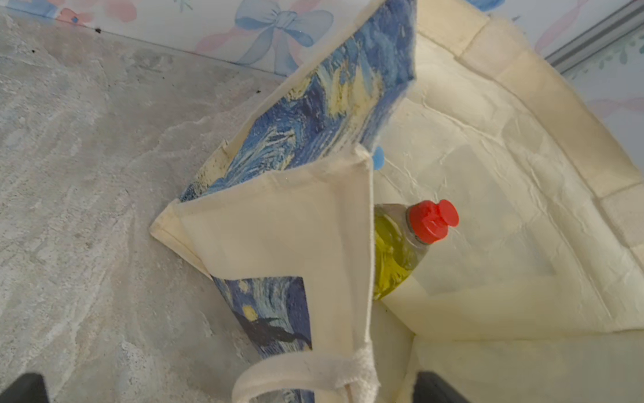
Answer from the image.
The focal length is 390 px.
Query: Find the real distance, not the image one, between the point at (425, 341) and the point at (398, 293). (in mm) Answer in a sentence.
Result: The straight-line distance between the point at (425, 341) and the point at (398, 293) is 67 millimetres.
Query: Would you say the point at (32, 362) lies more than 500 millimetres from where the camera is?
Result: no
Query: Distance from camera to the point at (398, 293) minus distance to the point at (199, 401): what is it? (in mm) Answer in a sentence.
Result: Compared with the point at (199, 401), the point at (398, 293) is farther from the lens by 157 millimetres.
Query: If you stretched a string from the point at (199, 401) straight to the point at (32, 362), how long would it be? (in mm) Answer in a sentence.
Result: From the point at (199, 401) to the point at (32, 362) it is 147 millimetres.
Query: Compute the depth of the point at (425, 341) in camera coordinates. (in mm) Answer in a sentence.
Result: From the lens, the point at (425, 341) is about 527 millimetres away.
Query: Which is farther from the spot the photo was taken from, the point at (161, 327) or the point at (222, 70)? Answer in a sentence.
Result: Of the point at (161, 327) and the point at (222, 70), the more remote from the camera is the point at (222, 70).
